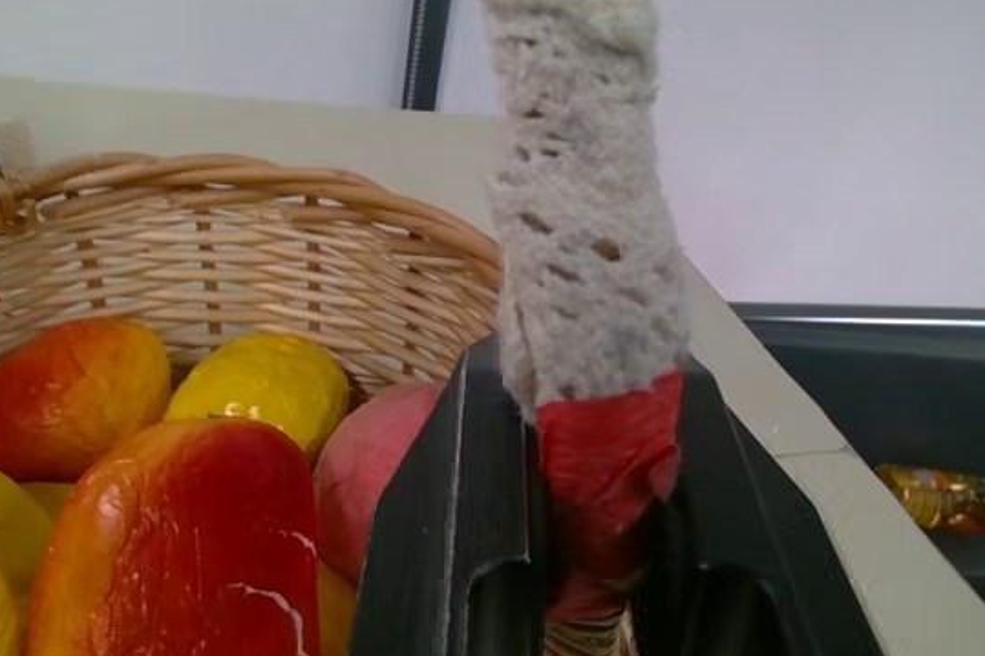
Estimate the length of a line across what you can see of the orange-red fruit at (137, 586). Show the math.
True size ~ 4.7 cm
Opposite edges: (35, 586), (315, 586)
Size in pixels = 315 - 35 = 280 px
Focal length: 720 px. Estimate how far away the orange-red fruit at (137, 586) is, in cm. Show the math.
Distance = focal length * true size / size in pixels = 720 * 4.7 / 280 = 12.1 cm
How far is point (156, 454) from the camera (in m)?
0.136
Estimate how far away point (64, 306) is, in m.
0.229
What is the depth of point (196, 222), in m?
0.233
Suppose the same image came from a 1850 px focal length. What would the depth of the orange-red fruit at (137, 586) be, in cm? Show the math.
Distance = focal length * true size / size in pixels = 1850 * 4.7 / 280 = 31.1 cm
